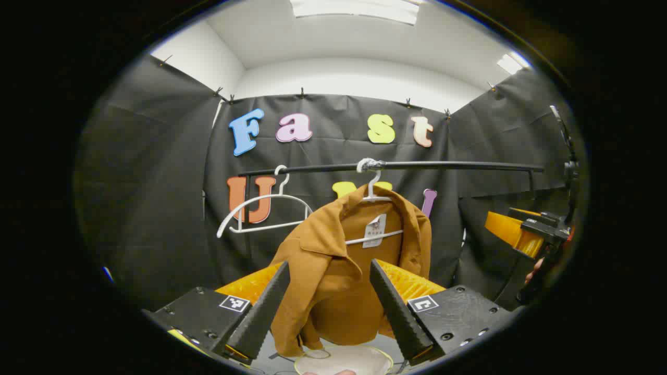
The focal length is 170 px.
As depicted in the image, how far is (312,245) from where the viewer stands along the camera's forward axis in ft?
0.806

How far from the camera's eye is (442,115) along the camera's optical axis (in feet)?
2.794

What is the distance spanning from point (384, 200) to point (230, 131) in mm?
1025

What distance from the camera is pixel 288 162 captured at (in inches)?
32.74

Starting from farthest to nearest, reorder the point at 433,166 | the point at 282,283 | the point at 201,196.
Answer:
1. the point at 201,196
2. the point at 433,166
3. the point at 282,283

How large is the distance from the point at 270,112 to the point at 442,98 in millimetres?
1238

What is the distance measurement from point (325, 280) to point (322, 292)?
0.084ft

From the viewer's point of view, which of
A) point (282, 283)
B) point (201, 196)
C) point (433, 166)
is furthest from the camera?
point (201, 196)

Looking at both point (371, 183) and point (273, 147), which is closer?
point (371, 183)

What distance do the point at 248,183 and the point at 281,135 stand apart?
1.596 ft

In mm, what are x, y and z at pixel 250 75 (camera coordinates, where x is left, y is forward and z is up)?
(741, 952, 1116)

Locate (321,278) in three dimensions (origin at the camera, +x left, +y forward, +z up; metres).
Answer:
(0.024, 0.220, -0.148)

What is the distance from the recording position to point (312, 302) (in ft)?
0.663

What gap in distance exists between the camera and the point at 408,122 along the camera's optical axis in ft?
2.790

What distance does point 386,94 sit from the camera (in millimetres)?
893

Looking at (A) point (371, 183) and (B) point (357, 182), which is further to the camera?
(B) point (357, 182)

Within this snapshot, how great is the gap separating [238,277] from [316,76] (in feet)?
5.237

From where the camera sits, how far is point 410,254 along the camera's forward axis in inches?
11.96

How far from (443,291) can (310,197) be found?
0.771 metres

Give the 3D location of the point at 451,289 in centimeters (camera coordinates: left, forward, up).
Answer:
(-6.7, 6.4, -6.6)

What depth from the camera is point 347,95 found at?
87.5cm

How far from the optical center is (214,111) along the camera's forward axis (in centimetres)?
80.0
